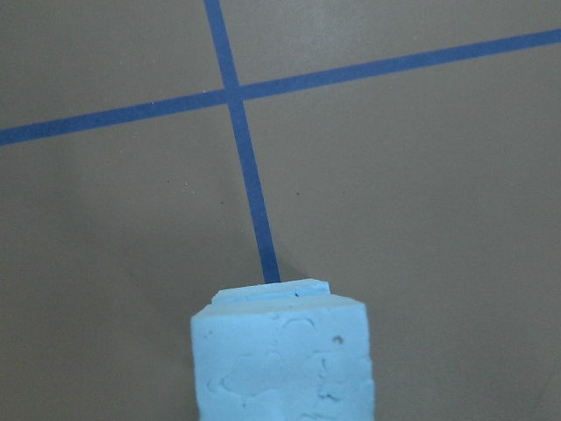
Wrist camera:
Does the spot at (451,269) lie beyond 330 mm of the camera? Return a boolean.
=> False
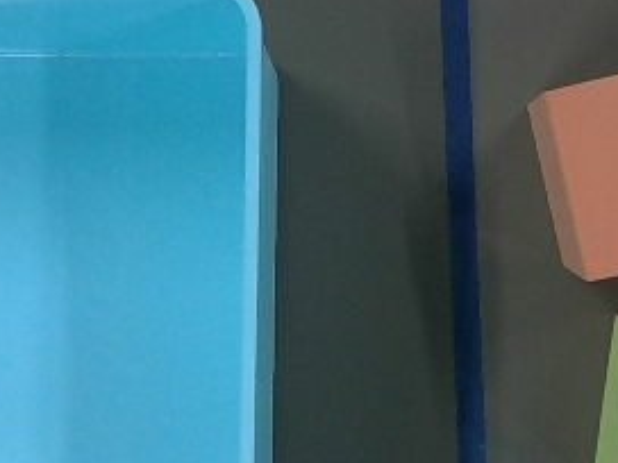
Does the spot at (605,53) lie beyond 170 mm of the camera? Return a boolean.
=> True
